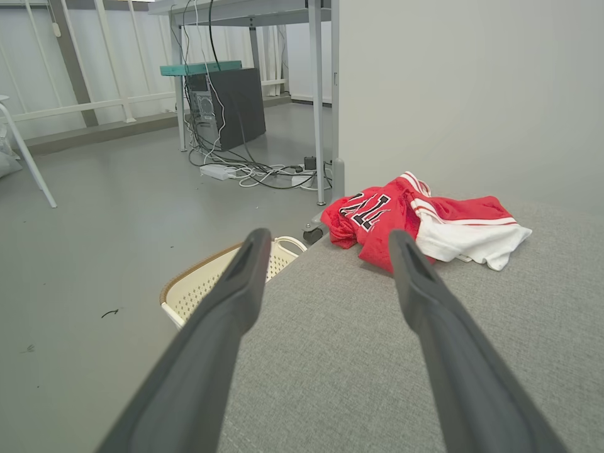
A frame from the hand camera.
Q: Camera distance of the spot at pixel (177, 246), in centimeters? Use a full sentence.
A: The spot at pixel (177, 246) appears at a camera distance of 111.0 centimeters.
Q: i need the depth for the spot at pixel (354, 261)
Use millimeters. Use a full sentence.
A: The spot at pixel (354, 261) has a depth from the camera of 345 millimeters.
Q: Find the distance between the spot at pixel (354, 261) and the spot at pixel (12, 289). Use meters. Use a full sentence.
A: The actual distance between the spot at pixel (354, 261) and the spot at pixel (12, 289) is close to 1.144 meters.
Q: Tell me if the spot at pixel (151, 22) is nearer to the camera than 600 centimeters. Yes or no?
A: Yes
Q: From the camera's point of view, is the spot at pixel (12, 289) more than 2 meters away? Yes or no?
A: No
